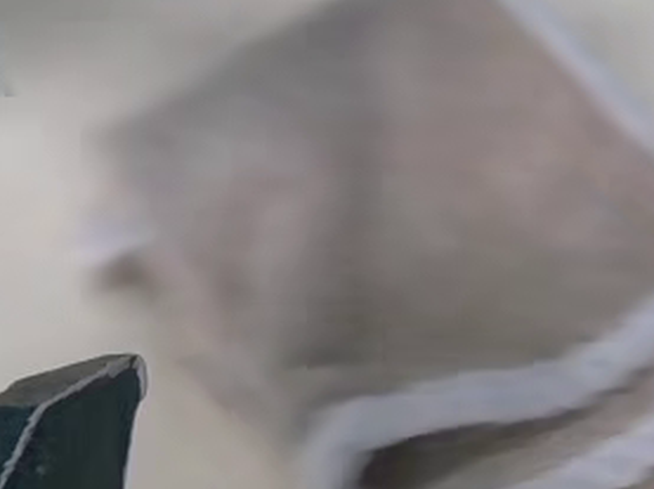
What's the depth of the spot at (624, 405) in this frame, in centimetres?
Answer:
19.1 centimetres
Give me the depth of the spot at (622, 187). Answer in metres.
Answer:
0.211 metres
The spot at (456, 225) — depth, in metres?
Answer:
0.211 metres
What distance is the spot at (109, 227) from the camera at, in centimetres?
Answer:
24.4 centimetres
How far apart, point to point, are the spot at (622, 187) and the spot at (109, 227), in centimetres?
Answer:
12.8 centimetres
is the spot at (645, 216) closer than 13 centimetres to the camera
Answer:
no
